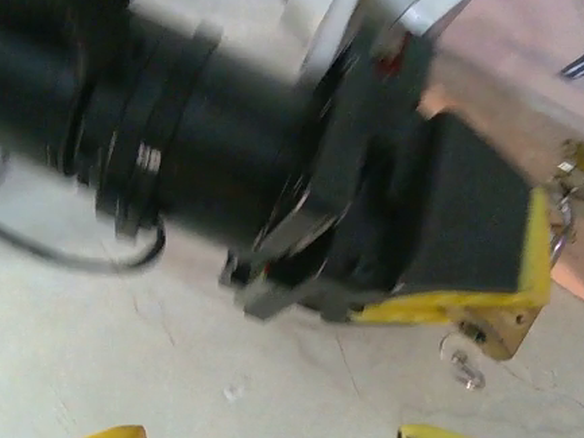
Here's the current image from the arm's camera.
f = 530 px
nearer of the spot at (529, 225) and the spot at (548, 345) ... The spot at (529, 225)
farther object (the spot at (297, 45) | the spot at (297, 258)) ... The spot at (297, 45)
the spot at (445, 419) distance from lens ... 21.7 cm
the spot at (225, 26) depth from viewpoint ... 37.7 cm
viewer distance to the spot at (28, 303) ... 25.7 cm
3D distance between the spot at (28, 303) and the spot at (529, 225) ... 22.8 cm
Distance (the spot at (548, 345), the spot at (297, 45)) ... 23.9 cm
